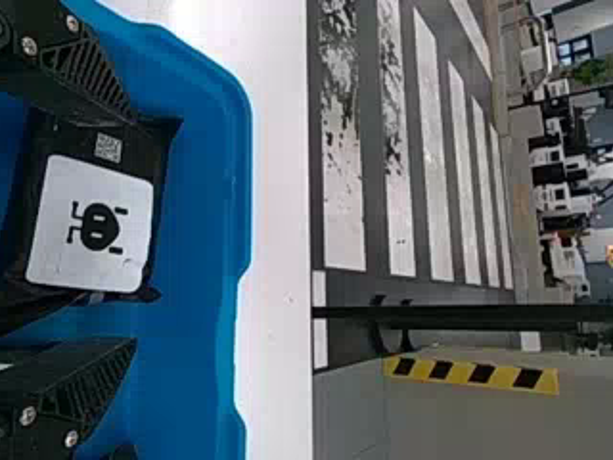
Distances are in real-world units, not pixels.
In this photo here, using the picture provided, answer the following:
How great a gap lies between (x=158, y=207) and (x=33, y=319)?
94mm

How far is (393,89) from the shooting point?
2838mm

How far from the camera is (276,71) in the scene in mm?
420

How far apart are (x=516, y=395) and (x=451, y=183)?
85.80 inches

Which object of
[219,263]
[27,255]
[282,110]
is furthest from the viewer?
[282,110]

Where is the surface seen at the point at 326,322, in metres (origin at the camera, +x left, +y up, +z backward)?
(-0.084, -0.408, -1.837)

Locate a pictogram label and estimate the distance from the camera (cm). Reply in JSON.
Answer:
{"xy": [60, 263], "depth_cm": 19.5}

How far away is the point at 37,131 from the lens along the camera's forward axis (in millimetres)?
197

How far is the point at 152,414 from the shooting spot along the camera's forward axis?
9.43 inches

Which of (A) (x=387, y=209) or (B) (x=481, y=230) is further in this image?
(B) (x=481, y=230)

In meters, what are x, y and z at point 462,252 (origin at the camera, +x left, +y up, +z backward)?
(-1.376, -0.195, -3.774)

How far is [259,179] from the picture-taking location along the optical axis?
0.380m

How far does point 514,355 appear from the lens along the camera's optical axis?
2.249 metres

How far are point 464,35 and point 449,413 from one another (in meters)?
4.289

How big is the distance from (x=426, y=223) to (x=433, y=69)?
1.483 metres

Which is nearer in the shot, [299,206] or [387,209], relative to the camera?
[299,206]

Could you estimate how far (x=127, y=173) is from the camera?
9.22 inches

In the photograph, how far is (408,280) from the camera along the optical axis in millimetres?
2686
